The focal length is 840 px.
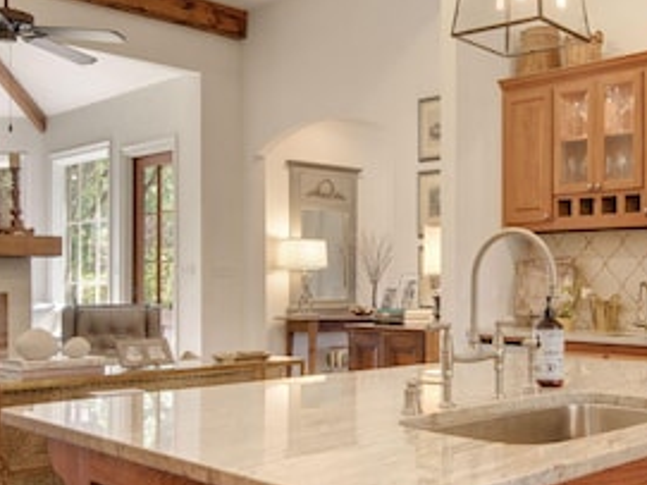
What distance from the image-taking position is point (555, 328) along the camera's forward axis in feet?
6.92

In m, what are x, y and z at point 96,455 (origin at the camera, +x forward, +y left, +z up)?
(1.83, 0.46, -0.44)

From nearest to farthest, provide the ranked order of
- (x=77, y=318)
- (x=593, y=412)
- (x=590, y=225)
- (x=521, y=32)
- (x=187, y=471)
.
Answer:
(x=187, y=471)
(x=593, y=412)
(x=521, y=32)
(x=590, y=225)
(x=77, y=318)

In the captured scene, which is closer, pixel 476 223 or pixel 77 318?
pixel 476 223

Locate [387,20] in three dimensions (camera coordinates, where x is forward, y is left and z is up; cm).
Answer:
(645, -51, 169)

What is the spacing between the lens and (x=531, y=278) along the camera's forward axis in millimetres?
5025

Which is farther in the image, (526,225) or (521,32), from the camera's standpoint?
(526,225)

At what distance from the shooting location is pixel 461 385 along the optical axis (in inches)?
91.0

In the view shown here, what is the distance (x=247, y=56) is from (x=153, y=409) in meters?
6.23

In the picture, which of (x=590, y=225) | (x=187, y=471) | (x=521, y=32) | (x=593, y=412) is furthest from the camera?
(x=590, y=225)

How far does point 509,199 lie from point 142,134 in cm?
504

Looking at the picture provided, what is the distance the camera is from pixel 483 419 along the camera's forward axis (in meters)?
1.92

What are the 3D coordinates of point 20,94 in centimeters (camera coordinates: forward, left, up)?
(1047, 343, 170)

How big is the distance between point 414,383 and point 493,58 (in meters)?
3.38

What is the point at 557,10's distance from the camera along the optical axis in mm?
2784

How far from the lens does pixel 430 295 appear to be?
20.5 ft

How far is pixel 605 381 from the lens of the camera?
233cm

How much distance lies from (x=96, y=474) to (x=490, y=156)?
3582mm

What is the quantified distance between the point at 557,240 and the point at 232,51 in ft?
13.2

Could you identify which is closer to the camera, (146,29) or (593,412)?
(593,412)

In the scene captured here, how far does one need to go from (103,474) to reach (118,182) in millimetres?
7819

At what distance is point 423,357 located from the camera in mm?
5558

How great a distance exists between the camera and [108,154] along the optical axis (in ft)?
31.1
